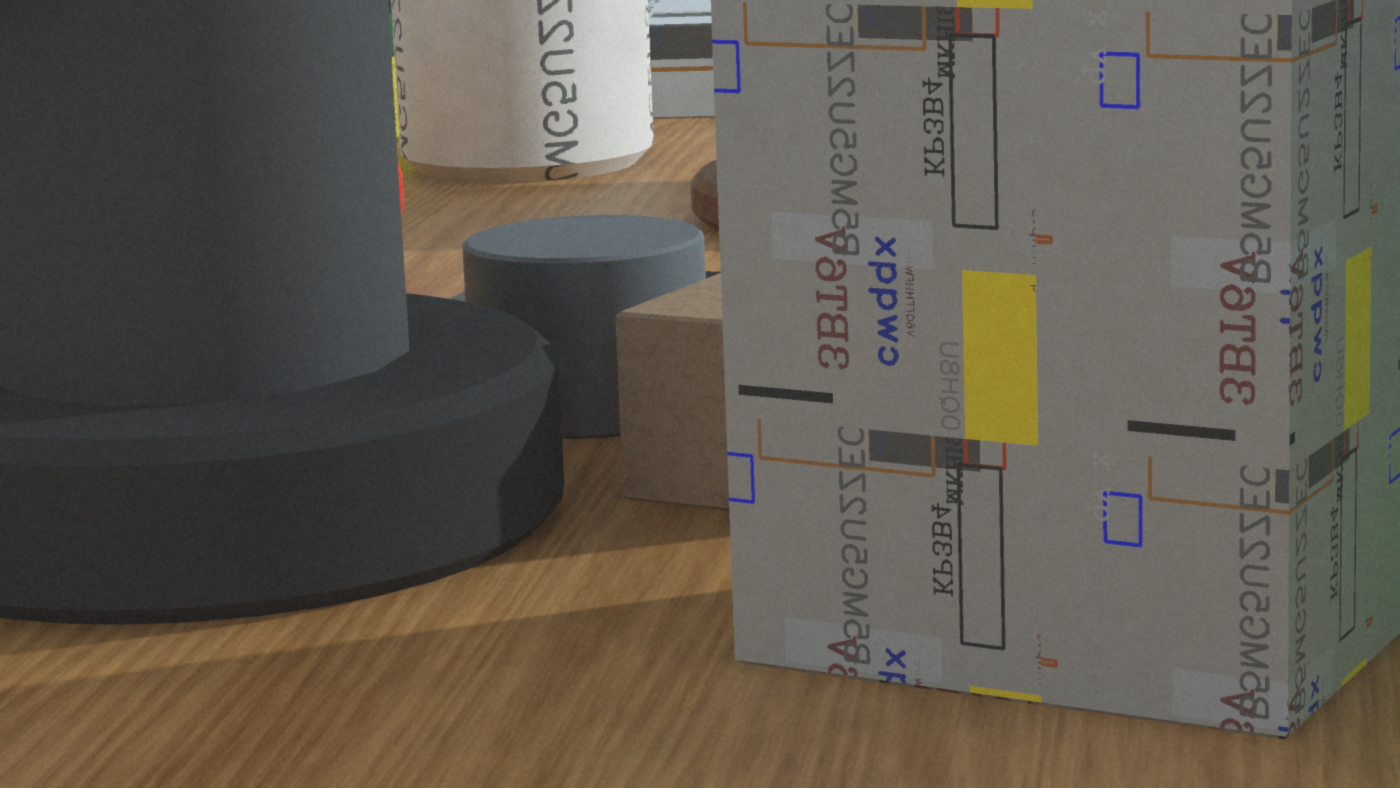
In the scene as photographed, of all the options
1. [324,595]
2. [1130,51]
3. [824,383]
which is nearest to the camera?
[1130,51]

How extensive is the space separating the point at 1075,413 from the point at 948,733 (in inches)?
2.16

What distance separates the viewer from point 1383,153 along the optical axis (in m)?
0.510

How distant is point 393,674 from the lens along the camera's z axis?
0.542 metres

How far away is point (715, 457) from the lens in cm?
63.4

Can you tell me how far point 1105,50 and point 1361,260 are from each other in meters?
0.059

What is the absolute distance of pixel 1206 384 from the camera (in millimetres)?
486

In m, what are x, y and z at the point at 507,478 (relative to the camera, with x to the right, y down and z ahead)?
(-0.037, 0.016, 0.604)

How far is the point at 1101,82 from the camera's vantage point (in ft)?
1.586

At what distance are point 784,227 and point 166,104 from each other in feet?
0.432

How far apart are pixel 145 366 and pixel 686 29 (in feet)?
1.951

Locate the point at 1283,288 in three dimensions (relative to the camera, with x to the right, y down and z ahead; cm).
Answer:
(8.8, -1.6, 47.6)

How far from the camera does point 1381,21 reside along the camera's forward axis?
504 mm

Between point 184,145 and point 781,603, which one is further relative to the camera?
point 184,145

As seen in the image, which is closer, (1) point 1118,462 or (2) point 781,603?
(1) point 1118,462

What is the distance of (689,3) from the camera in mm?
1230

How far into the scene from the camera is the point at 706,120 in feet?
3.823

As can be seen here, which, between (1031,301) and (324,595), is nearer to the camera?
(1031,301)

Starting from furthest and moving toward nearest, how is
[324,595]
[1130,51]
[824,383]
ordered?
[324,595]
[824,383]
[1130,51]

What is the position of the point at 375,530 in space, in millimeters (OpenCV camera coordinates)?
(-60, 25, 580)

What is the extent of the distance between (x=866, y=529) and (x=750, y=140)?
0.067 metres

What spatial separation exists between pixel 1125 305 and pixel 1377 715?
79mm

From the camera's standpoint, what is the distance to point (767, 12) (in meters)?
0.509
